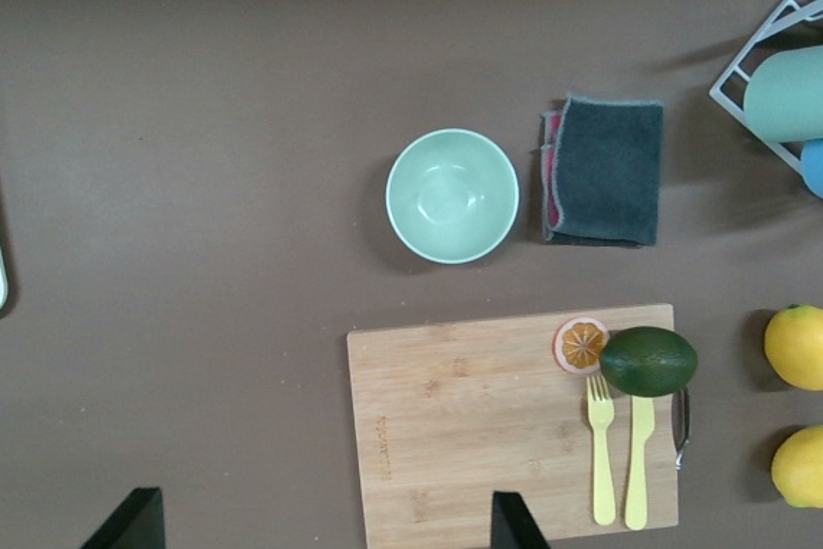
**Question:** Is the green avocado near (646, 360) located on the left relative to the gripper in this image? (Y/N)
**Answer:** N

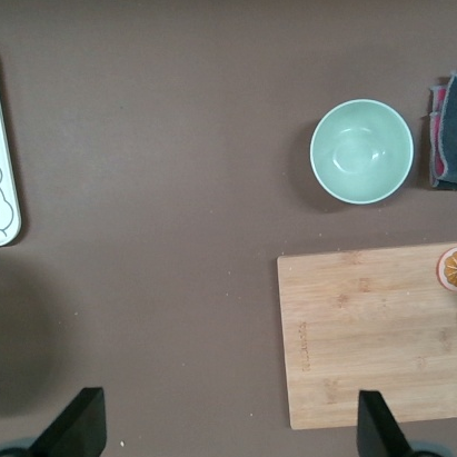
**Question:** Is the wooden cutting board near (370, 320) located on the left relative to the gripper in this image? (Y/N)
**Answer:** N

